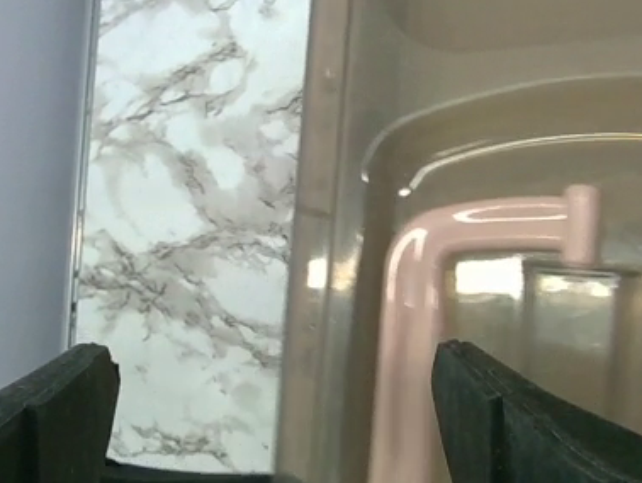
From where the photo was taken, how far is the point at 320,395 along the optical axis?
0.215 metres

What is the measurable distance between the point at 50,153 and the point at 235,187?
0.783 feet

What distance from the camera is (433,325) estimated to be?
0.640 feet

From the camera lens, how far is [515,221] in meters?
0.187

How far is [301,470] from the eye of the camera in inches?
8.44

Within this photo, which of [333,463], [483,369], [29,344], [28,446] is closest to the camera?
[28,446]

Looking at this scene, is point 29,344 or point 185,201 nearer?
point 185,201

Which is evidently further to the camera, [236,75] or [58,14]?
[58,14]

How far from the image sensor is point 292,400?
219mm

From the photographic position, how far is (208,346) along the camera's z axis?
0.513m

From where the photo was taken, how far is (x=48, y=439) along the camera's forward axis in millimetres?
107

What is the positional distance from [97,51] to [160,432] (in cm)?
34.6

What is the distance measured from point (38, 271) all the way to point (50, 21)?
240 mm

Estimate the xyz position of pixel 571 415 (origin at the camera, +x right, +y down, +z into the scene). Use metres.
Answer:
(0.037, 0.026, 0.097)

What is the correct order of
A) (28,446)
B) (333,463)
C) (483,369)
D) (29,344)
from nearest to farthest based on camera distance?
(28,446), (483,369), (333,463), (29,344)

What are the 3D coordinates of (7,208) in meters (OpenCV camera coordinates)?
(-0.287, -0.030, 0.602)

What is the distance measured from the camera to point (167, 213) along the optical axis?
548 mm

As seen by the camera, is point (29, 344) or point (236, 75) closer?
point (236, 75)

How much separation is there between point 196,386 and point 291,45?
26.9cm

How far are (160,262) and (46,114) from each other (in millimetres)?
211

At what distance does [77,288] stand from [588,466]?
57.9 cm

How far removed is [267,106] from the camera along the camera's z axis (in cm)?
50.3

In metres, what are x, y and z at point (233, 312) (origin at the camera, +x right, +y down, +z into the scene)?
(-0.066, 0.054, 0.503)
